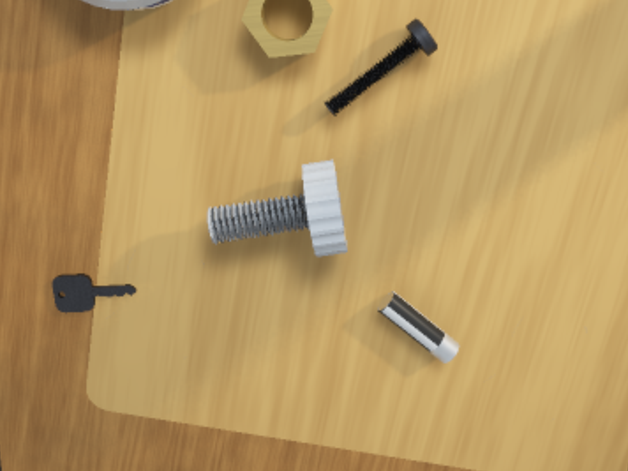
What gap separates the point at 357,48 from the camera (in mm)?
365

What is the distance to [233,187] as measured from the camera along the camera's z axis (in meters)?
0.388

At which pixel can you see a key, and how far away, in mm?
(83, 291), 405 mm

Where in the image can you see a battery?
(418, 327)

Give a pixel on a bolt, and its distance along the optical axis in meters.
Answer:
(385, 66), 0.354 meters

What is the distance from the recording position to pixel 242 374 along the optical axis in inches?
16.69

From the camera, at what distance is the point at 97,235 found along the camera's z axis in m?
0.398

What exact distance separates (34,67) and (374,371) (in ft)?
0.824

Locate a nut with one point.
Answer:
(258,13)

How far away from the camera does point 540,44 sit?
0.363m

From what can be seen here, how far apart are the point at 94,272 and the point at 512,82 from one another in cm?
25.1

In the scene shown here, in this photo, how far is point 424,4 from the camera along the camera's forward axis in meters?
0.357

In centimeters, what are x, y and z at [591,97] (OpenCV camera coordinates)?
(14.6, -7.2, 37.1)

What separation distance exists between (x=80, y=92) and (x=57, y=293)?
4.50 inches

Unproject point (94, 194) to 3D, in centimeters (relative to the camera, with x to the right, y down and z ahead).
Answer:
(-12.0, -2.2, 39.1)

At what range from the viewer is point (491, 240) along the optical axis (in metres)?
0.396

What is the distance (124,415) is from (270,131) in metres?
0.195

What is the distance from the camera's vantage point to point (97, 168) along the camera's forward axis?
1.267ft
